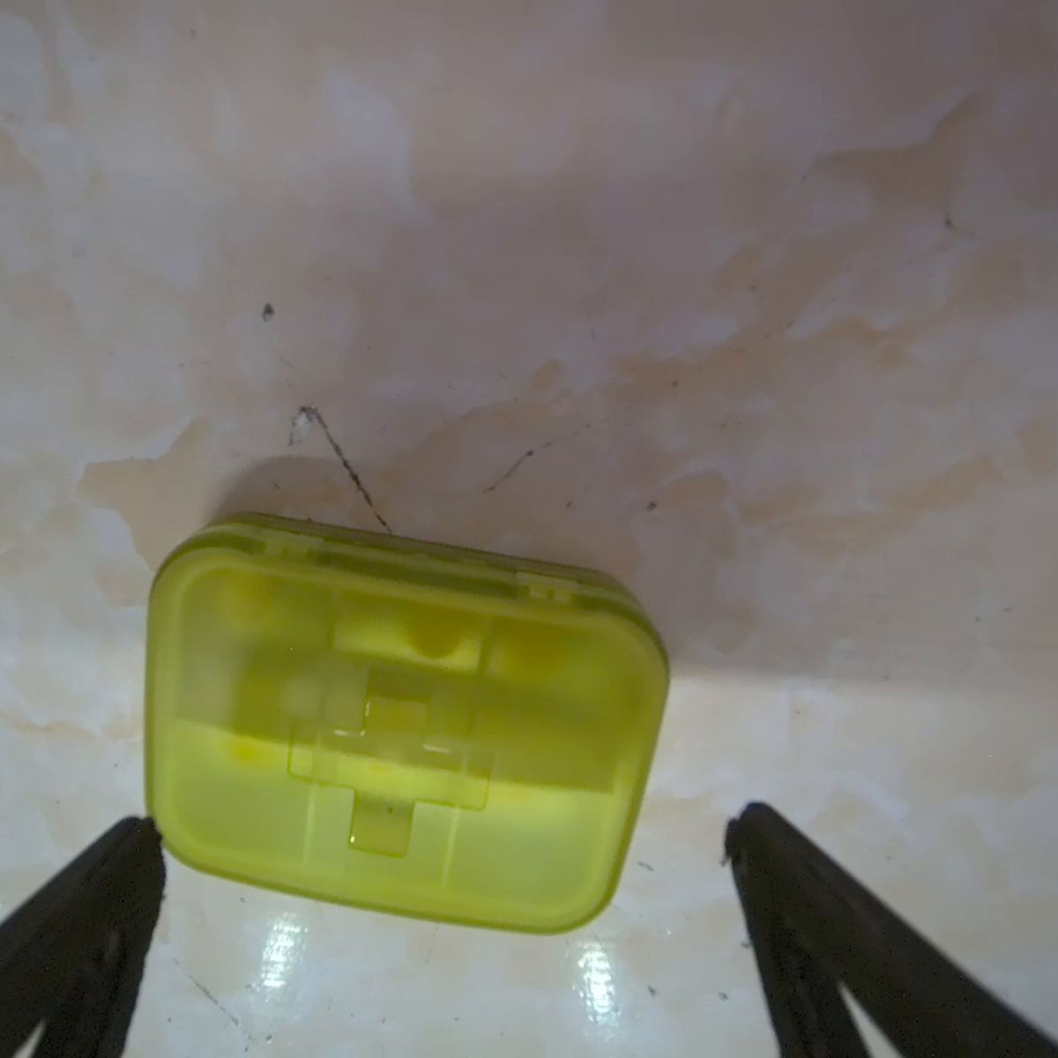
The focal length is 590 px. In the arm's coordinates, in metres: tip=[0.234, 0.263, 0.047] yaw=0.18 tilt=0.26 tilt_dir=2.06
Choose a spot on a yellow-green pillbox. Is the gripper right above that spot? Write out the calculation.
Yellow-green pillbox: pixel (409, 725)
Going straight down, the gripper lands at: (463, 769)
Error right in the image ≈ -0.011 m
Error up in the image ≈ 0.009 m
Image right, in the arm's axes = (cos(yaw), sin(yaw)) = (cos(0.18), sin(0.18)) = (0.984, 0.179)
Image up, in the arm's axes = (-sin(yaw), cos(yaw)) = (-0.179, 0.984)
Move = error right · image right + error up · image up = -0.011 · (0.984, 0.179) + 0.009 · (-0.179, 0.984) = (-0.012, 0.007) m
Target = tip + move = (0.234, 0.263) + (-0.012, 0.007) = (0.222, 0.270) m
Length of the move = √((-0.012)² + 0.007²) = 0.014 m
Lined up (within 0.02 m)? 0.014 < 0.02, so yes
